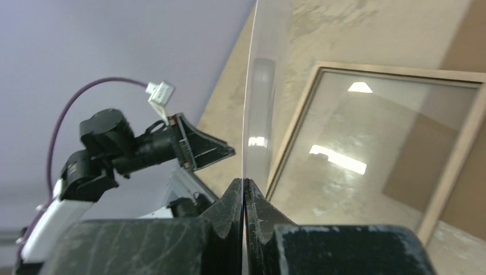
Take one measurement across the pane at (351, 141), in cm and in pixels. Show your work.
Real size ~ 29.0 cm
Edge pixels: (303, 122), (439, 176)
Size in pixels = sqrt((439 - 303)**2 + (176 - 122)**2) = 146 px
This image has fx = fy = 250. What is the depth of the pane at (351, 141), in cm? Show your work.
Distance from the camera = focal length * real size / size in pixels = 250 * 29.0 / 146 = 49.7 cm
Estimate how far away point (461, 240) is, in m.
0.38
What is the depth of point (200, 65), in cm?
84.5
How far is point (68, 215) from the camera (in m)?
0.43
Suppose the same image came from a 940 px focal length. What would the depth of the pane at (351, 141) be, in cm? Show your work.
Distance from the camera = focal length * real size / size in pixels = 940 * 29.0 / 146 = 186.7 cm
